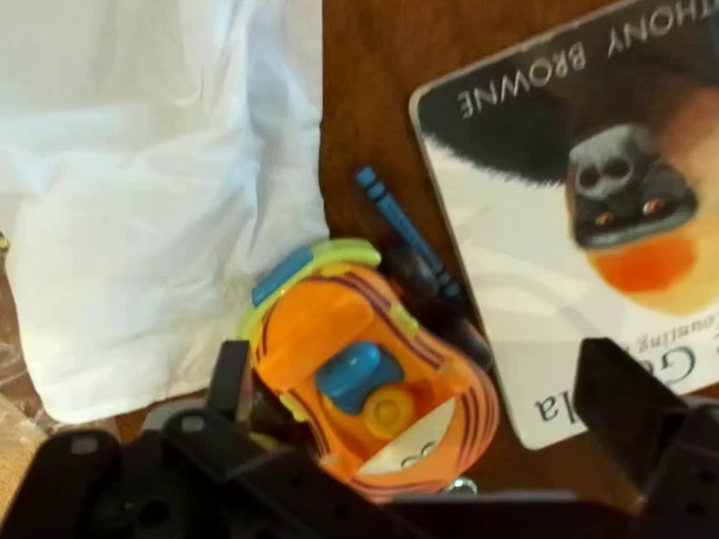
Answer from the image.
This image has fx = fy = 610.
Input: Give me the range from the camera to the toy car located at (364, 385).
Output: 24.2 centimetres
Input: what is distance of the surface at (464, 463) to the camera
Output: 26.0 centimetres
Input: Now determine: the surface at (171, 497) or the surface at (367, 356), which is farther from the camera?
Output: the surface at (367, 356)
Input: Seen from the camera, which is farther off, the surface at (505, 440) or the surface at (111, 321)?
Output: the surface at (505, 440)
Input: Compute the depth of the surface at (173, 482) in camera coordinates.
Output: 10.8 centimetres
